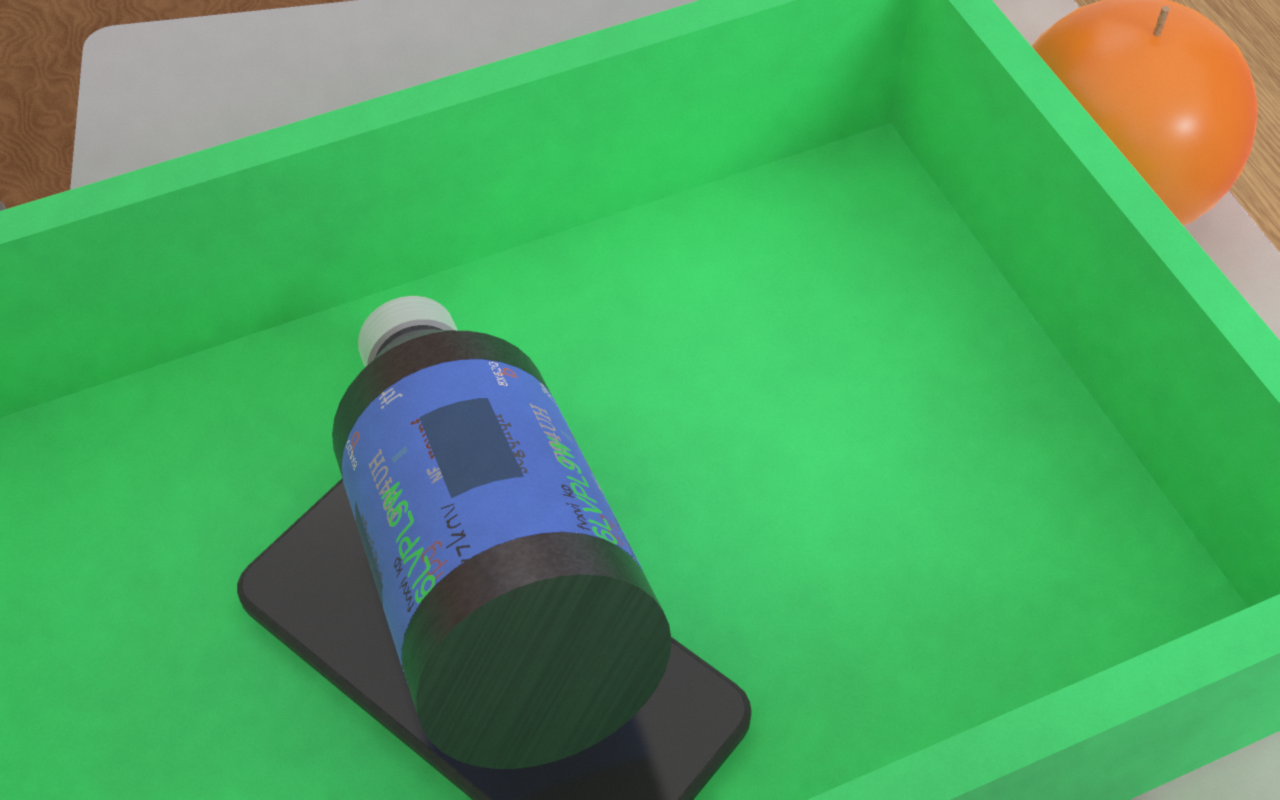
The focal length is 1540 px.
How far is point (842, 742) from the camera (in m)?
0.422
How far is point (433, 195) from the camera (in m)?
0.489
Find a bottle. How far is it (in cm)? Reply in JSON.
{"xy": [491, 546], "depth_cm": 35.3}
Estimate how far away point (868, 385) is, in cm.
49.1
